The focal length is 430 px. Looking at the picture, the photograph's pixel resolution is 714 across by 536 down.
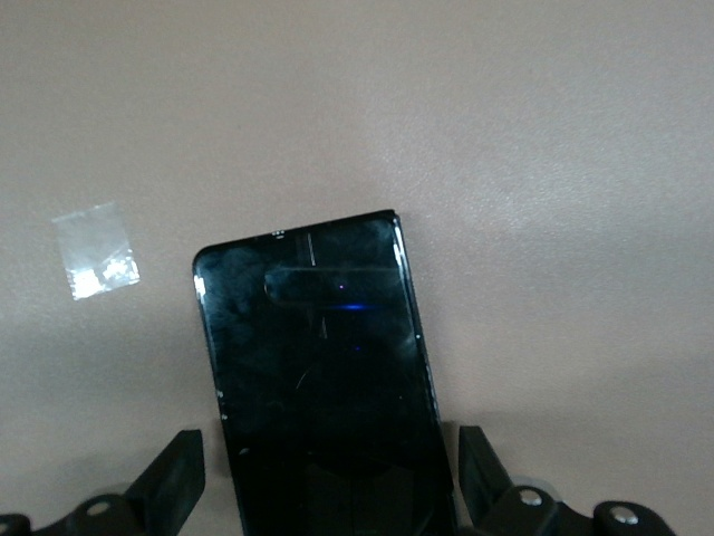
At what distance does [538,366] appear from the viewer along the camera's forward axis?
15.3cm

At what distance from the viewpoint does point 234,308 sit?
141 mm

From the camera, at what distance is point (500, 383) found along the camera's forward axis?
0.153 meters

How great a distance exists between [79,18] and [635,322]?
0.736 ft

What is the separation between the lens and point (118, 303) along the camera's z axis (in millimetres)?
151

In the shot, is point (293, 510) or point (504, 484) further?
point (293, 510)

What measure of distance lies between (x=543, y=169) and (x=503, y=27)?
0.053 meters

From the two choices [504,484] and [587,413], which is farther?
[587,413]

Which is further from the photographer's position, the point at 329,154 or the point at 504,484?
the point at 329,154

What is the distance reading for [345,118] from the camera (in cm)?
15.2

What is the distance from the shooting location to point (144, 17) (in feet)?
0.495

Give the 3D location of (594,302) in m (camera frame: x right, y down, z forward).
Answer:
(0.084, 0.010, 0.154)

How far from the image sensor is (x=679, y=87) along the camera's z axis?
0.155m

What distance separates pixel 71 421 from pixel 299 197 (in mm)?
112

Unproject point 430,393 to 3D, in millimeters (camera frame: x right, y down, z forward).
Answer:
(23, 39, 140)

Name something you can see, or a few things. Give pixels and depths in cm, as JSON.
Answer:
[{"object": "phone", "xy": [318, 359], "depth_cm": 14.0}]

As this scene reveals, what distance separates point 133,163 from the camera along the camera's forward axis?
15.1cm

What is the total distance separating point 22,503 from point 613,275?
0.730 feet
